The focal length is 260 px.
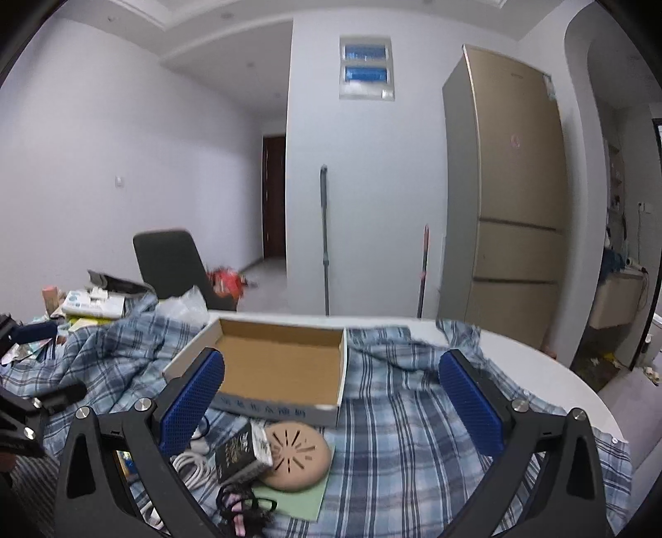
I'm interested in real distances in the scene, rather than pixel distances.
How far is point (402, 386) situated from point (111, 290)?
2.351 feet

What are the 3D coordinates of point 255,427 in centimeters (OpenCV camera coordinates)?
(-7.0, 14.1, 20.0)

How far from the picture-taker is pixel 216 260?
2.909 metres

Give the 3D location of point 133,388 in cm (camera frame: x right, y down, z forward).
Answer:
(-29.8, 17.0, 27.0)

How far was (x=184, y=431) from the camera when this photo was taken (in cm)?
6.7

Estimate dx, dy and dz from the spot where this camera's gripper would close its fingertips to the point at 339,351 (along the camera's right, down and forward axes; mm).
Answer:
(16, 91, 292)

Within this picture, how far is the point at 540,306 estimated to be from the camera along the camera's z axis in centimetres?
90.1

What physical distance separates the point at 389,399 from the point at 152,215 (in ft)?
7.384

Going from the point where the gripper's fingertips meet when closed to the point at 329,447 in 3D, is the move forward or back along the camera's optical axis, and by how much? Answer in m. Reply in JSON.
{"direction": "forward", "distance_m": 0.081}

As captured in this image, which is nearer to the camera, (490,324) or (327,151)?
(490,324)

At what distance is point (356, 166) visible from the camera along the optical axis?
1.341 metres

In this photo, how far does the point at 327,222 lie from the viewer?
144.5 centimetres

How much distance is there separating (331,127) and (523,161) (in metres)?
1.040

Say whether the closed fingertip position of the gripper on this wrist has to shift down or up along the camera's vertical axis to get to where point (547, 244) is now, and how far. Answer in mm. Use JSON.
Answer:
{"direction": "up", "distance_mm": 180}

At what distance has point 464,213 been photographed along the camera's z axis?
1.037 m

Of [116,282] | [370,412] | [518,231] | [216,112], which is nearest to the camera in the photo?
[370,412]

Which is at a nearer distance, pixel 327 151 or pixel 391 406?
pixel 391 406

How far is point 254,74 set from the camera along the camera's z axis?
2000 millimetres

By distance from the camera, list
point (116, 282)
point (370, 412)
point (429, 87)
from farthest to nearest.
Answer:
point (429, 87) > point (116, 282) > point (370, 412)

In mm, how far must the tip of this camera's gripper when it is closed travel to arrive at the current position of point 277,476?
157

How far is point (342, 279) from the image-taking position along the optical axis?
4.976 ft

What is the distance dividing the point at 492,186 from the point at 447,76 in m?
0.915

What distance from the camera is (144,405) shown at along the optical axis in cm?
6.0

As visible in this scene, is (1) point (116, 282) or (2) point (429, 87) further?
(2) point (429, 87)

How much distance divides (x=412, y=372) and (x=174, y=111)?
106.17 inches

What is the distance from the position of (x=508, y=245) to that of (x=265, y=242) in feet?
12.957

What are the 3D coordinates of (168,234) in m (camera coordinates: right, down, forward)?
(-0.686, -0.180, 0.913)
